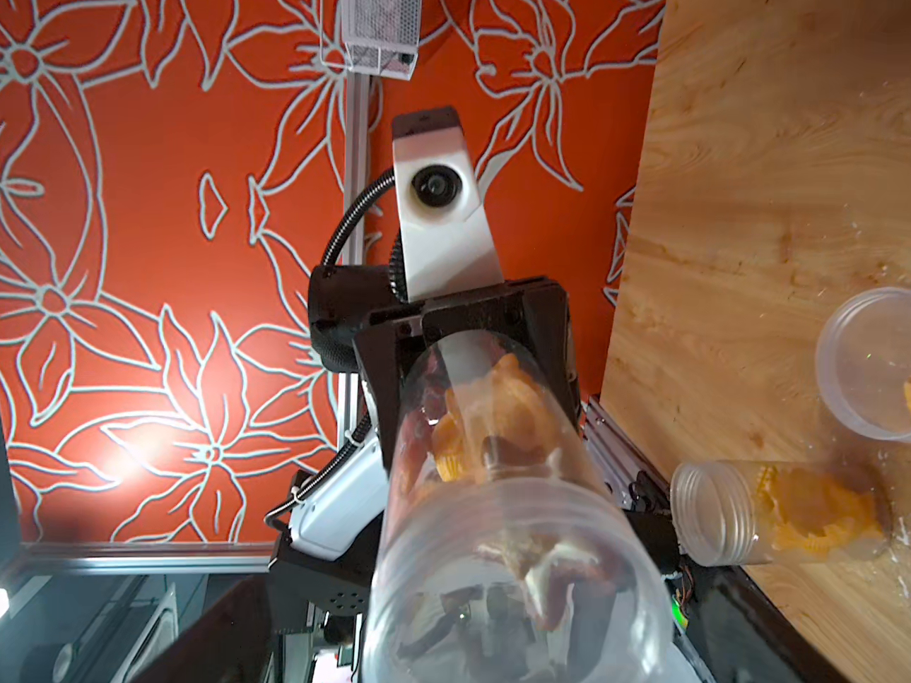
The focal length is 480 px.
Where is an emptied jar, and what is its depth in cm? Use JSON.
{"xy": [754, 511], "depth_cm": 30.5}
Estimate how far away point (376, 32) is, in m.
0.523
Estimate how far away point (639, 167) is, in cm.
76.3
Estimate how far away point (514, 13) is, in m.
0.680
